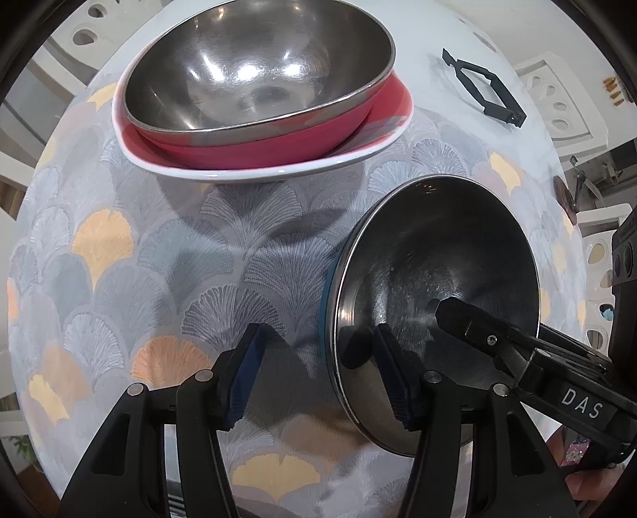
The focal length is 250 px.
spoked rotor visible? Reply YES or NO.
NO.
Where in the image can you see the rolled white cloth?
No rolled white cloth in this image.
What's the distance to the plate @ [254, 173] from the camera position, in inches? A rough figure will do.
2 inches.
If I'm looking through this camera, how far away is pixel [195, 288], in inches? A rough figure will do.
4 inches.
what is distance of pixel [140, 302] to the camera
(Unit: inches) A rough figure will do.
4 inches.
